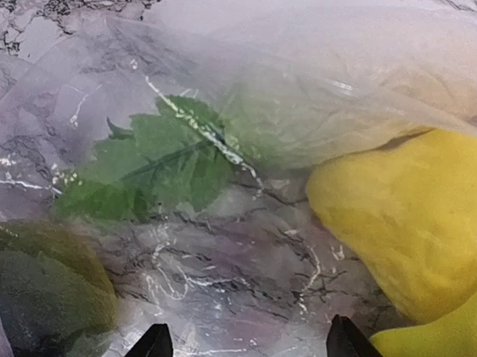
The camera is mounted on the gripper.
**Question:** Is it false that the lemon seen at (420, 219) sits left of the photo's centre?
[A] no [B] yes
**Answer:** B

**Question:** If the lemon seen at (420, 219) and the banana seen at (476, 335) were towed in a line straight toward the camera, would the banana seen at (476, 335) be in front?
[A] no [B] yes
**Answer:** B

**Question:** If y coordinates were measured upward from the bottom edge of the photo, which of the banana seen at (476, 335) or the lemon seen at (420, 219) would have the larger y?
[A] the banana [B] the lemon
**Answer:** B

**Question:** To touch the banana seen at (476, 335), would the camera have to travel farther than the lemon seen at (420, 219) is from it?
[A] yes [B] no
**Answer:** B

